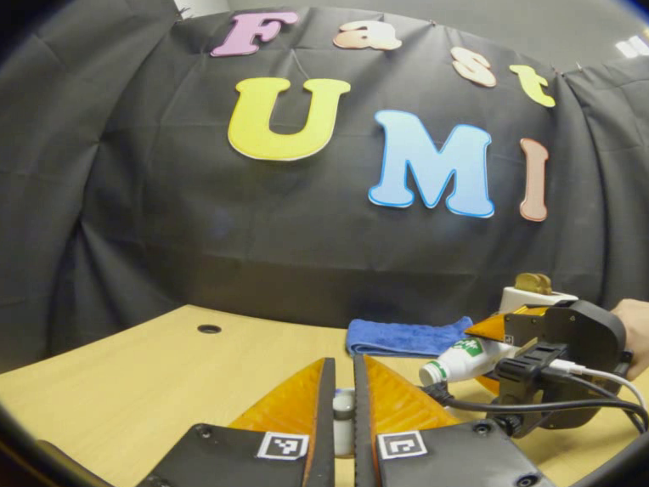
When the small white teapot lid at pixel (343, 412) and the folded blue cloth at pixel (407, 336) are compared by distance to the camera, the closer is the small white teapot lid.
